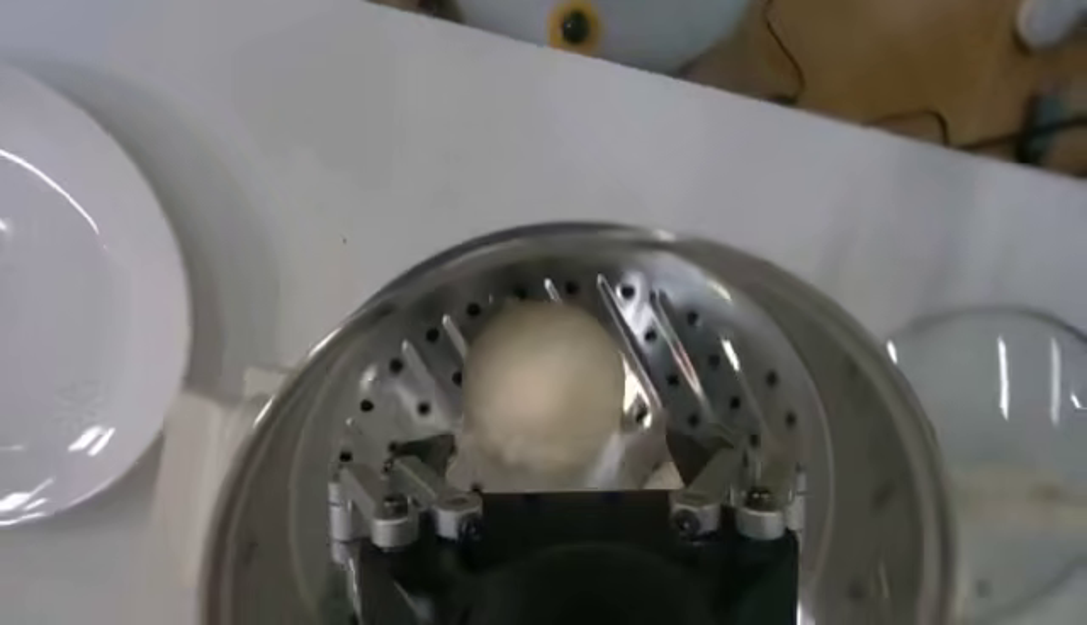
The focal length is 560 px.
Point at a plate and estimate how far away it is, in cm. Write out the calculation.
Pixel: (95, 330)
Edge pixels: (95, 124), (95, 493)
Size in the image = 493 - 124 = 369 px
Real size ≈ 24.8 cm
Depth = focal length × real size / size in the image = 560 × 24.8 / 369 = 37.6 cm
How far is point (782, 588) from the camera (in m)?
0.13
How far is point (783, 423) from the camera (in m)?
0.29
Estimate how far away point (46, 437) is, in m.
0.39
